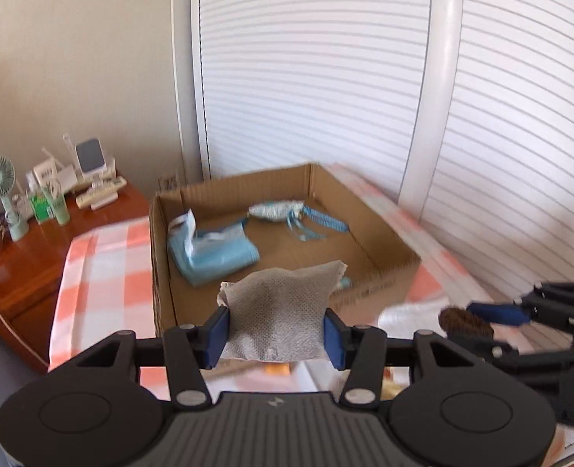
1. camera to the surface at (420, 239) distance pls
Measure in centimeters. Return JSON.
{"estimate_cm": 41.1}
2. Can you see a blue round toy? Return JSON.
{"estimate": false}
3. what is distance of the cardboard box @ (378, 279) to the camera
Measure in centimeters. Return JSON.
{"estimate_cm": 24.4}
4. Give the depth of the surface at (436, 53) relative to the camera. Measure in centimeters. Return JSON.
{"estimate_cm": 33.0}
